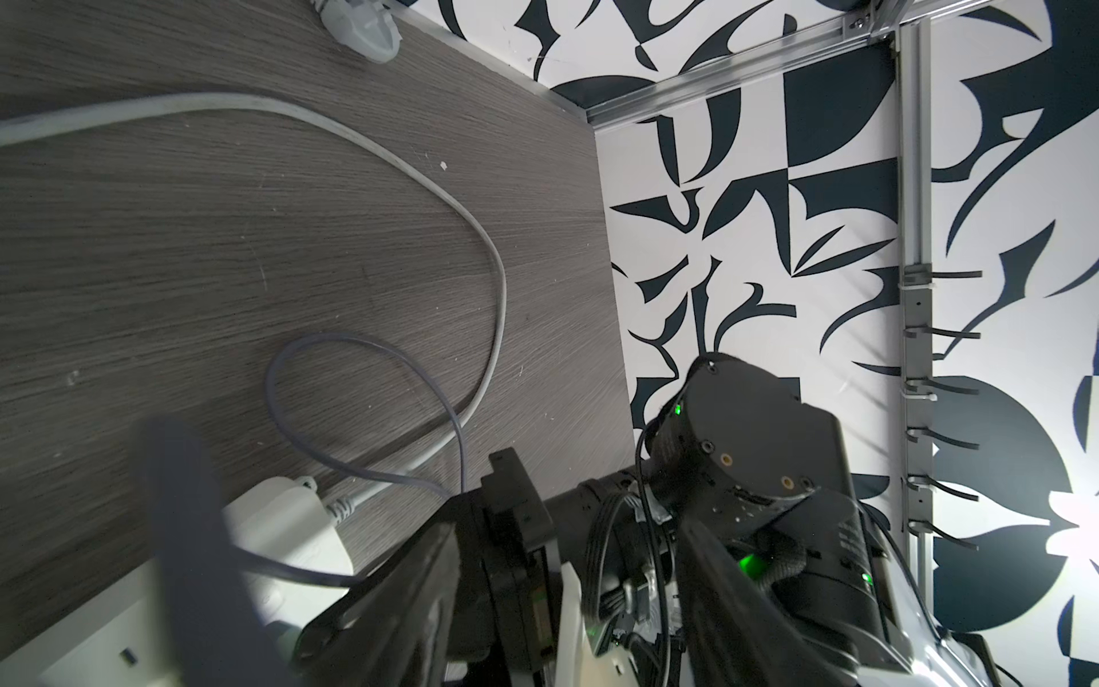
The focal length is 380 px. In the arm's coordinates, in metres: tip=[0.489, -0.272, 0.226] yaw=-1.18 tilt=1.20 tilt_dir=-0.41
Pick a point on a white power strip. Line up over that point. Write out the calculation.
White power strip: at (109, 645)
Spot straight below the gripper: (206, 491)
Gap right in the image ≈ -0.024 m
Gap up in the image ≈ -0.051 m
Image right, in the arm's axes = (cos(yaw), sin(yaw)) = (cos(-1.18), sin(-1.18)) = (0.381, -0.925)
Image up, in the arm's axes = (-sin(yaw), cos(yaw)) = (0.925, 0.381)
Move = gap right × image right + gap up × image up = -0.024 × (0.381, -0.925) + (-0.051) × (0.925, 0.381) = (-0.056, 0.003) m
Target = tip + move = (0.489, -0.272) + (-0.056, 0.003) = (0.433, -0.269) m
Length of the move = √((-0.056)² + 0.003²) = 0.056 m
Lined up before the move (within 0.02 m)? 0.056 ≥ 0.02, so no
